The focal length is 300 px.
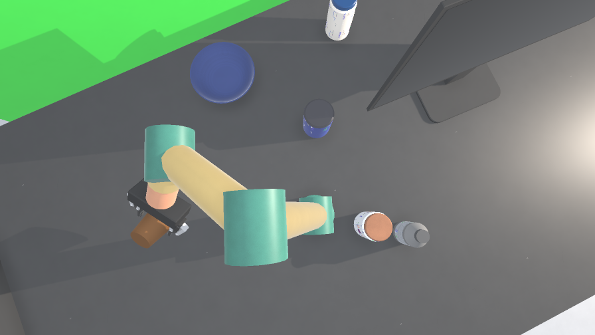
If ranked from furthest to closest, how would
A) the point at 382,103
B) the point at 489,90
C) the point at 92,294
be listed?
the point at 489,90 → the point at 92,294 → the point at 382,103

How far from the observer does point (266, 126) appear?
0.833 m

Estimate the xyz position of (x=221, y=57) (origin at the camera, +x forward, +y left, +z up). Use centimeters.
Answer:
(84.5, 21.3, 30.8)

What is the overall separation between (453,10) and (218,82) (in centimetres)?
63.6

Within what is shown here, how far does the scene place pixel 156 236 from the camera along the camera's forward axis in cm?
63.1

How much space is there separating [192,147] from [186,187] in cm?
10.0

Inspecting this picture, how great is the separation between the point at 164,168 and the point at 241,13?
0.822 meters

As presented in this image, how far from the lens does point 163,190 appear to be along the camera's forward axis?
51.5cm

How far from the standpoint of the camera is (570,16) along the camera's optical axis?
2.043 ft

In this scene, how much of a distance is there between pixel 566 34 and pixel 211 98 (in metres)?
1.033

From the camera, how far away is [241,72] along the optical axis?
84.9cm

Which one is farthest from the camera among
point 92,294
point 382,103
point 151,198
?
point 92,294

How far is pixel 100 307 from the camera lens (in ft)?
2.517

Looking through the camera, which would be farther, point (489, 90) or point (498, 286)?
point (489, 90)

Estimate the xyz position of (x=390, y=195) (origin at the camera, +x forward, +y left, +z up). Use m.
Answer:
(0.809, -0.250, -0.074)

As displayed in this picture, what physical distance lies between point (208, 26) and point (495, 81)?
0.924 metres

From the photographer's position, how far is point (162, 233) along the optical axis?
645 millimetres

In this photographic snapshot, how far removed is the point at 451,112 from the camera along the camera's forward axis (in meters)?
0.830

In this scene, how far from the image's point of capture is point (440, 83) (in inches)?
33.14

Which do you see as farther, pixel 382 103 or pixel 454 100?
pixel 454 100

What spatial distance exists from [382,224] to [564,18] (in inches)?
22.35

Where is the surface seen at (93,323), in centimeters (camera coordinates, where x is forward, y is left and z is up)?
(76.2, 51.4, -39.4)
